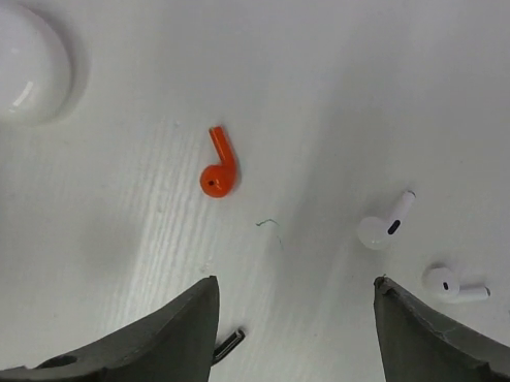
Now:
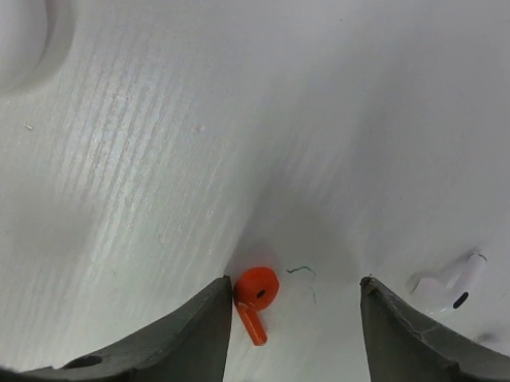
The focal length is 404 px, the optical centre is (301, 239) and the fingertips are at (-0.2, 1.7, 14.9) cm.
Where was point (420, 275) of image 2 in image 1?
[364, 214]
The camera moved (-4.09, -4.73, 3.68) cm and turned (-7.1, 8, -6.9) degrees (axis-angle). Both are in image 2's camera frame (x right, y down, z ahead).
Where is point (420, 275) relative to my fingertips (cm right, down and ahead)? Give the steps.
In image 1: (364, 214)
Lens distortion: small
Corrected for the turn = (364, 214) rotated by (7.1, -8, 6.9) degrees = (313, 168)
Parallax in x = 313 - 420 = -107 px
Pixels from centre = 313 - 301 = 12 px
Depth = (focal length * move right - pixels from centre * move ahead) / parallax = (404 * (-4.09) - 12 * 3.68) / (-107) = (-1652.36 - 44.16) / (-107) = -1696.52 / (-107) = 15.9 cm
Right of the camera = (x - centre x) * depth / focal length = (420 - 301) * 15.9 / 404 = 4.7 cm
Down from the camera = (y - centre y) * depth / focal length = (275 - 239) * 15.9 / 404 = 1.4 cm
Offset = (right, down, depth) - fingertips = (4.7, 1.4, 15.9) - (-0.2, 1.7, 14.9) = (4.9, -0.3, 1.0) cm
Between the fingers? maybe
